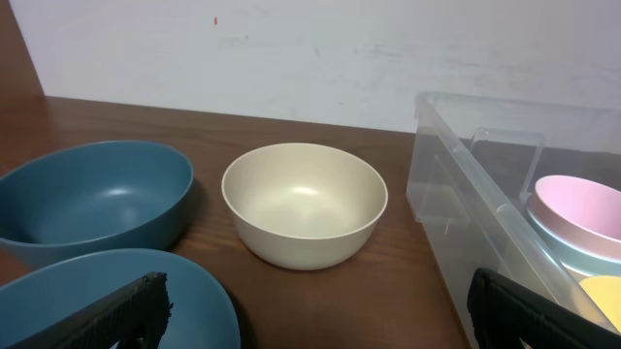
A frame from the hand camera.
Tell me the along-axis distance from the gripper's tips to the cream bowl @ x=305, y=194.
Answer:
277mm
How far is the fingertip position from the blue dish @ x=91, y=199?
Answer:
363mm
In the direction the gripper is pointing, how far off is the pink cup?
Answer:
139mm
Give the lateral move that would center the gripper on the pink cup.
Answer:
206mm right
Is the cream bowl @ x=305, y=194 located at the right of the gripper, in this picture?
Answer:
no
